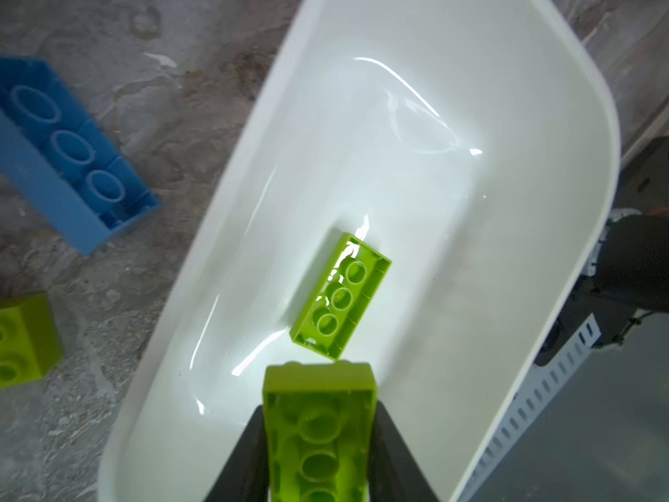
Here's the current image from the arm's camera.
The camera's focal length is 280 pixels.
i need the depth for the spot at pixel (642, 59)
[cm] 23.3 cm.
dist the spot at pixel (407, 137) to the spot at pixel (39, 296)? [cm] Estimated: 20.0 cm.
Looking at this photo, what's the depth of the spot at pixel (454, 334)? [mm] Around 174 mm.
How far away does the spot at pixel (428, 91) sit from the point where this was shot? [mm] 161 mm, roughly.
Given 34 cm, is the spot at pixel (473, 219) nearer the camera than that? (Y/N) Y
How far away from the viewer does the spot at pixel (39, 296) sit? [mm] I'd estimate 117 mm.
